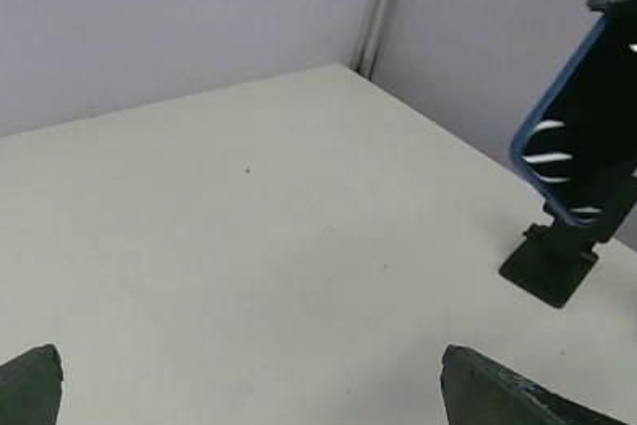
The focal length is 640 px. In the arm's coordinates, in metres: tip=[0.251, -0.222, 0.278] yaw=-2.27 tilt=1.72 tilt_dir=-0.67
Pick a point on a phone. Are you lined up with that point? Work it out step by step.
Phone: at (634, 70)
Spot straight below the gripper: below the image
Gap right in the image ≈ 0.179 m
Gap up in the image ≈ 0.192 m
Image right, in the arm's axes = (cos(yaw), sin(yaw)) = (cos(-2.27), sin(-2.27)) = (-0.644, -0.765)
Image up, in the arm's axes = (-sin(yaw), cos(yaw)) = (0.765, -0.644)
Move = gap right × image right + gap up × image up = 0.179 × (-0.644, -0.765) + 0.192 × (0.765, -0.644) = (0.032, -0.261) m
Goal = tip + move = (0.251, -0.222) + (0.032, -0.261) = (0.283, -0.483) m
Distance to move = √(0.032² + (-0.261)²) = 0.263 m
Lined up (within 0.02 m)? 0.263 ≥ 0.02, so no
